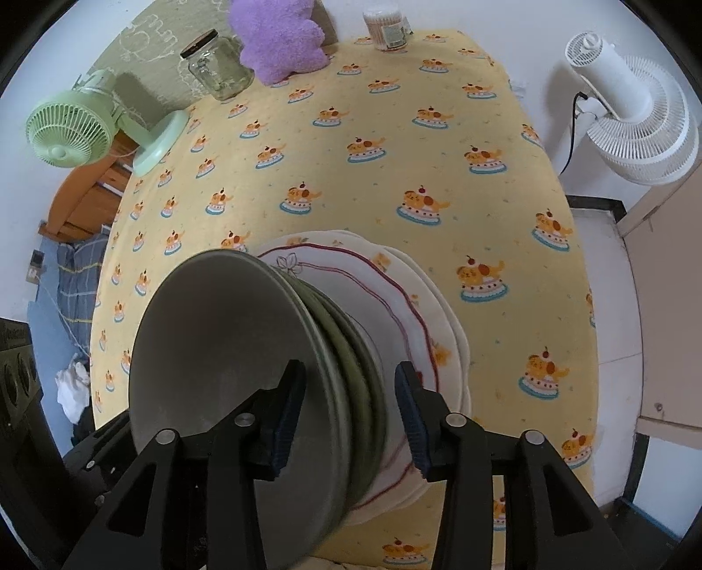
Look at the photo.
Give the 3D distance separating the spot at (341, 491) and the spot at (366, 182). About 23.2 centimetres.
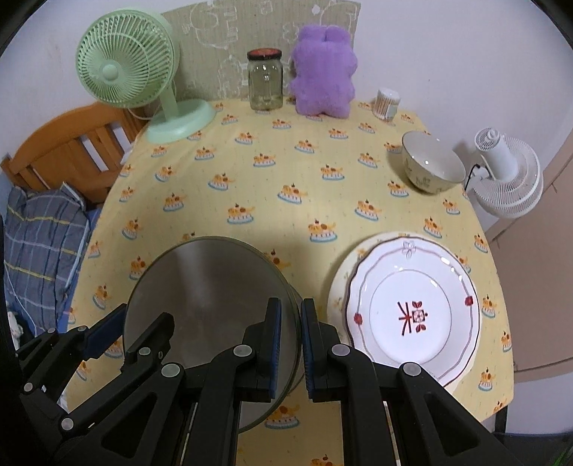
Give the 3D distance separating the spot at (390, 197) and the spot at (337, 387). About 33.9 centimetres.
